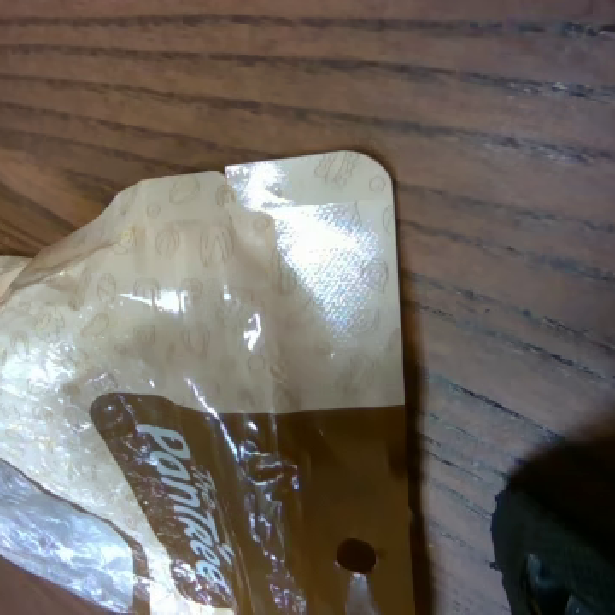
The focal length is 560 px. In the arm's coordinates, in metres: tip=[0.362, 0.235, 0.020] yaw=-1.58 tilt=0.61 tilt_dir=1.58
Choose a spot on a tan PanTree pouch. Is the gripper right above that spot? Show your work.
Tan PanTree pouch: at (166, 368)
Spot straight below the gripper: (284, 453)
Gap right in the picture: about -0.024 m
Gap up in the picture: about 0.014 m
Picture right, in the arm's axes = (cos(yaw), sin(yaw)) = (cos(-1.58), sin(-1.58)) = (-0.009, -1.000)
Picture up, in the arm's axes = (-sin(yaw), cos(yaw)) = (1.000, -0.009)
Move = gap right * picture right + gap up * picture up = -0.024 * (-0.009, -1.000) + 0.014 * (1.000, -0.009) = (0.014, 0.024) m
New position = tip + move = (0.362, 0.235) + (0.014, 0.024) = (0.376, 0.259) m
Length of the move = sqrt(0.014^2 + 0.024^2) = 0.028 m
Lined up (within 0.02 m)? 0.028 >= 0.02, so no
